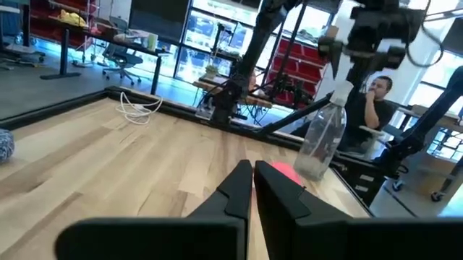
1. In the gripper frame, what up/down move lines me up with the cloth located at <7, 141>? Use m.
down 0.076
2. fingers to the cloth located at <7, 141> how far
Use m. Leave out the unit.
0.427
